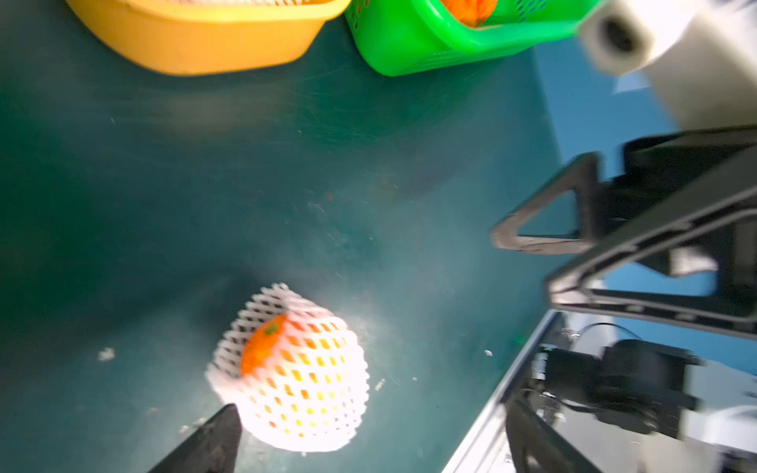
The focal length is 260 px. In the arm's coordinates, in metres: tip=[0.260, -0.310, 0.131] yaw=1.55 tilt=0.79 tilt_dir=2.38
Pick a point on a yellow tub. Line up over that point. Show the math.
Yellow tub: at (177, 38)
Spot straight below the gripper: (318, 361)
Offset right in the picture ≈ -0.067 m
Offset up in the picture ≈ 0.152 m
Picture right, in the arm's axes = (cos(yaw), sin(yaw)) = (cos(1.55), sin(1.55)) = (0.021, 1.000)
Picture up, in the arm's axes = (-sin(yaw), cos(yaw)) = (-1.000, 0.021)
Move = offset right · picture right + offset up · picture up = -0.067 · (0.021, 1.000) + 0.152 · (-1.000, 0.021) = (-0.153, -0.064) m
Target = tip + move = (0.260, -0.310) + (-0.153, -0.064) = (0.107, -0.374) m
Distance to move = √((-0.153)² + (-0.064)²) = 0.166 m
Lined up before the move (within 0.02 m)? 0.166 ≥ 0.02, so no
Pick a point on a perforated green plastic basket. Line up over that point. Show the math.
Perforated green plastic basket: at (408, 35)
Spot straight below the gripper: (318, 361)
Offset right in the picture ≈ 0.068 m
Offset up in the picture ≈ 0.205 m
Picture right, in the arm's axes = (cos(yaw), sin(yaw)) = (cos(1.55), sin(1.55)) = (0.021, 1.000)
Picture up, in the arm's axes = (-sin(yaw), cos(yaw)) = (-1.000, 0.021)
Move = offset right · picture right + offset up · picture up = 0.068 · (0.021, 1.000) + 0.205 · (-1.000, 0.021) = (-0.204, 0.072) m
Target = tip + move = (0.260, -0.310) + (-0.204, 0.072) = (0.056, -0.238) m
Distance to move = √((-0.204)² + 0.072²) = 0.216 m
Lined up before the move (within 0.02 m)? 0.216 ≥ 0.02, so no
